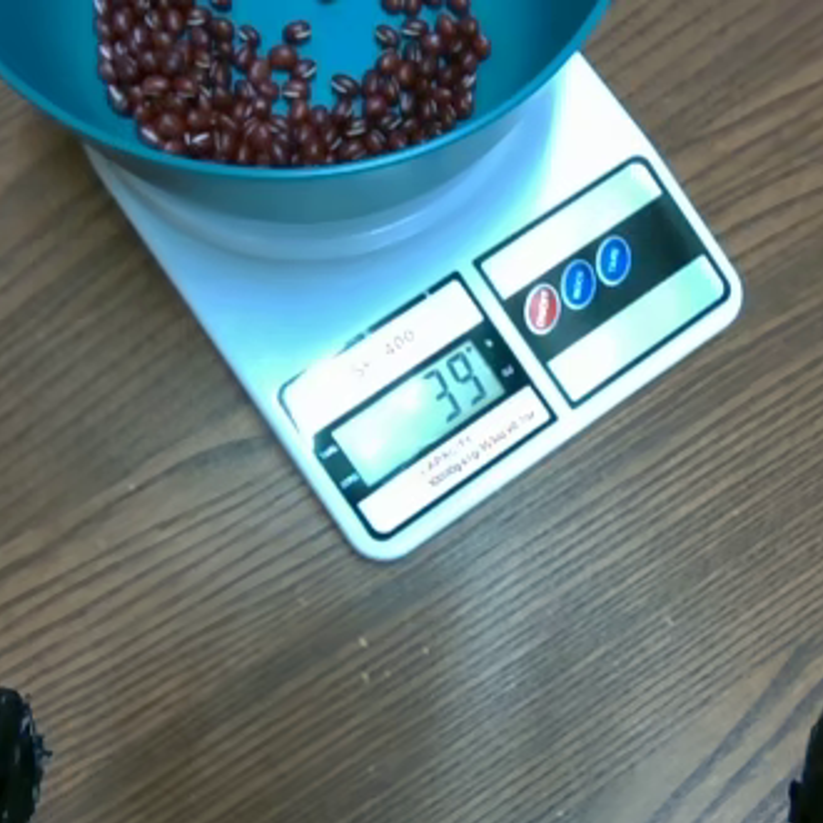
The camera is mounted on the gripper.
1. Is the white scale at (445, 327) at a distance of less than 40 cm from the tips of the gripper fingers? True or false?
true
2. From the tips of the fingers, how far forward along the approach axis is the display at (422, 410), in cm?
Depth-wise, along the approach, the display at (422, 410) lies in front of the fingers by 15.5 cm.
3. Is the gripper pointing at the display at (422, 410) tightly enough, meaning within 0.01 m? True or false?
false
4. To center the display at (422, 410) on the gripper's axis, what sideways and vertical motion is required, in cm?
In the end effector's frame, pointing the fingers straight at the display at (422, 410) calls for a shift of 0.3 cm to the left and 2.5 cm down.
